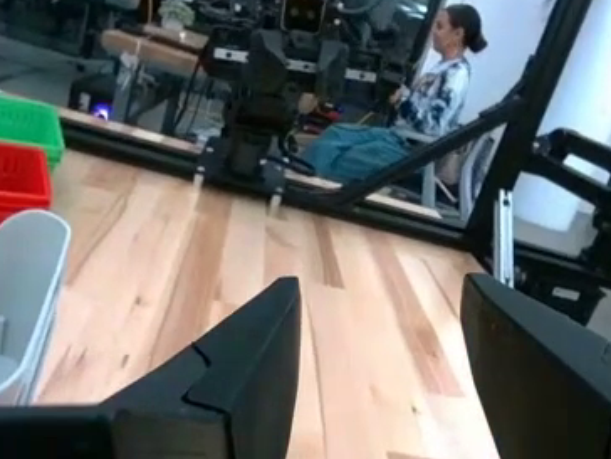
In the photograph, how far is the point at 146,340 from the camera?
404mm

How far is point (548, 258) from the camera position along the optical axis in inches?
33.38

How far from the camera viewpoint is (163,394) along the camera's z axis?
0.063 metres

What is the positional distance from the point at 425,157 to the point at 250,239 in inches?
11.76

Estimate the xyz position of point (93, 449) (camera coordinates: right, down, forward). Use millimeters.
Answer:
(-14, 15, 37)

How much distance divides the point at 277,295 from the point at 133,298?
38.0 centimetres

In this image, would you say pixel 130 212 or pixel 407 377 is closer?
pixel 407 377

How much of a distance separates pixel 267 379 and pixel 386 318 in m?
0.486

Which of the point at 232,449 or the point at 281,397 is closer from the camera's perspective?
the point at 232,449

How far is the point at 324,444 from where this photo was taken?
1.170 feet

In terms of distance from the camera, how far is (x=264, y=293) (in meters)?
0.099

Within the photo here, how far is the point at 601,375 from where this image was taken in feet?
0.210

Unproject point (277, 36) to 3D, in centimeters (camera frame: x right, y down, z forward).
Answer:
(-2.9, -20.4, 56.7)

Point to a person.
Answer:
(447, 91)

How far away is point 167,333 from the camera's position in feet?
1.369

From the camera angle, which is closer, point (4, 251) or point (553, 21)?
point (4, 251)

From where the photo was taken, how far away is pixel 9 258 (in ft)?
0.864

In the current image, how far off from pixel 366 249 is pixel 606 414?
65.9cm
